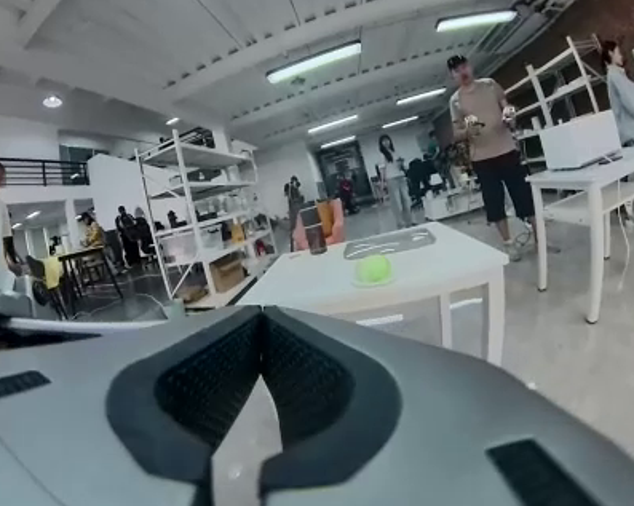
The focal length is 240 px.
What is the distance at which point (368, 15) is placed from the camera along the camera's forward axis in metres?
1.770

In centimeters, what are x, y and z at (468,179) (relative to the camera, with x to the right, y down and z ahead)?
(244.6, -102.0, 353.7)

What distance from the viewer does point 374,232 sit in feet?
14.699

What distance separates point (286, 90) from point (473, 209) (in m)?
3.835

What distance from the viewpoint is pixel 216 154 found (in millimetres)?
2667

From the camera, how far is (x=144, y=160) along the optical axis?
1.970 meters

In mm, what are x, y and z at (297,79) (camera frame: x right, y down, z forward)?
(-165, -2213, 2571)

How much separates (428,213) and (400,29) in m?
2.896

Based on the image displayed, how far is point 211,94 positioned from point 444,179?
13.607ft

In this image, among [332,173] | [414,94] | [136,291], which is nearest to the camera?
[136,291]

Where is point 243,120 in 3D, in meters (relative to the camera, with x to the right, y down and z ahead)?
(-1.378, -2.549, 4.027)

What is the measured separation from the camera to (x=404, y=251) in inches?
35.97

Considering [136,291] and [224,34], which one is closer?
[224,34]

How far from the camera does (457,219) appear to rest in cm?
375.8

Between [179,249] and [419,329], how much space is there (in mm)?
2221

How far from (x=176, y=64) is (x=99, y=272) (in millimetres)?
4158

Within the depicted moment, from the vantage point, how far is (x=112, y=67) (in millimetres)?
1440

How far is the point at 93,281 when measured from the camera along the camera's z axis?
11.538 feet

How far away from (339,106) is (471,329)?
16.197 feet

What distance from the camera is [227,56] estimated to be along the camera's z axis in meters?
2.023

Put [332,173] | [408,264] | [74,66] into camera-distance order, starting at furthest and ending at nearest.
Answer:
[332,173] > [74,66] > [408,264]

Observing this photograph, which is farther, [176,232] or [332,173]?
[332,173]

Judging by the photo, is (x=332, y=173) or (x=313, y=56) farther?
(x=332, y=173)
